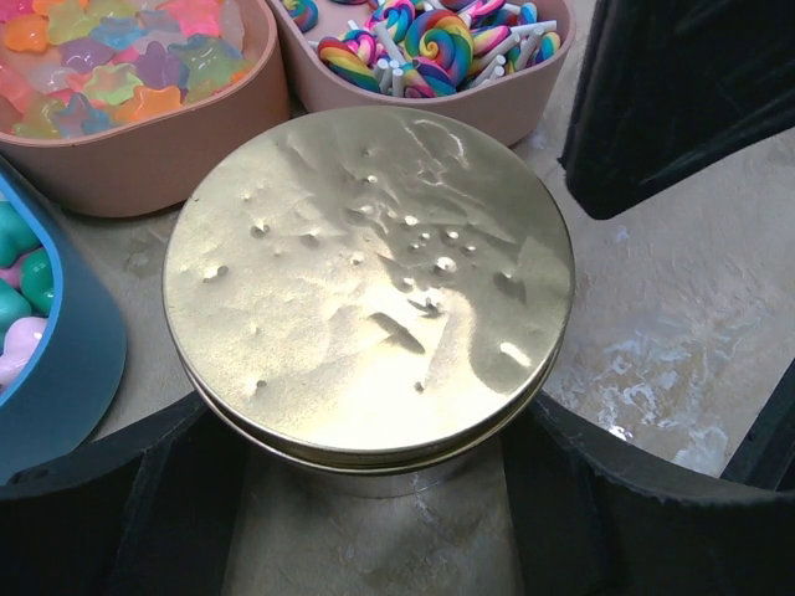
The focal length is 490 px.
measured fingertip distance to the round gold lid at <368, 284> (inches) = 2.5
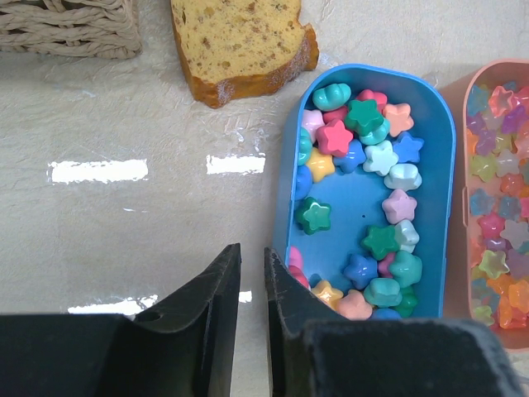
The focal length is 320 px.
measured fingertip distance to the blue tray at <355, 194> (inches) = 4.1
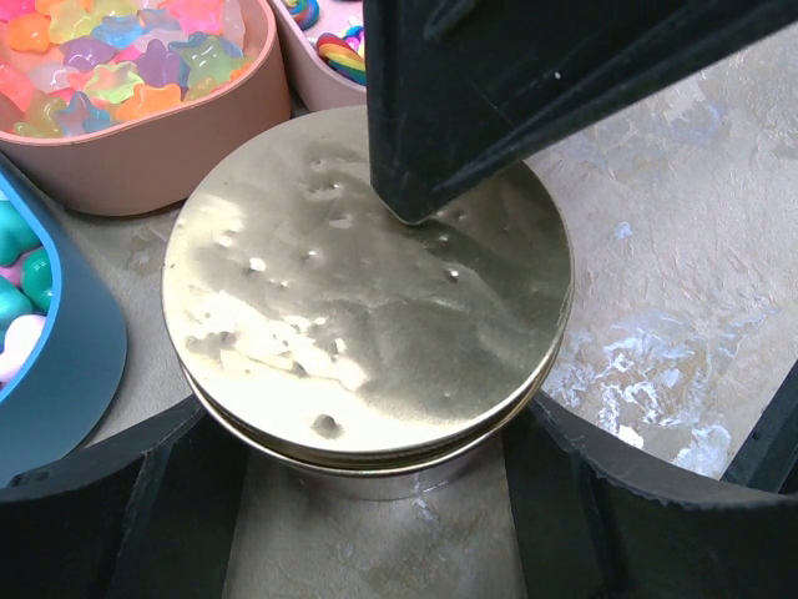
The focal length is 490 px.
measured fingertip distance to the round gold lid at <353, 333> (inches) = 2.5
